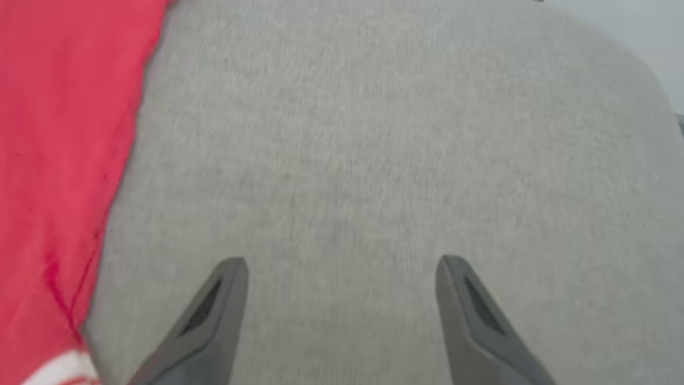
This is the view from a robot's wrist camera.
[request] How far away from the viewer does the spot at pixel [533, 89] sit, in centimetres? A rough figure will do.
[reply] 30 centimetres
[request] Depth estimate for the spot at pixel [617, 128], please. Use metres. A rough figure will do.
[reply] 0.31 metres
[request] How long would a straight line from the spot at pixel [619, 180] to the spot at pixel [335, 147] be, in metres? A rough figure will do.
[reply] 0.18 metres
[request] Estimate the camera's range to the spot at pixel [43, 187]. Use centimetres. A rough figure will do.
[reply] 19 centimetres
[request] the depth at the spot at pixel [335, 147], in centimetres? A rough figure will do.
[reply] 24 centimetres
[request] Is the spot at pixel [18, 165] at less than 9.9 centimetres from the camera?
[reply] no
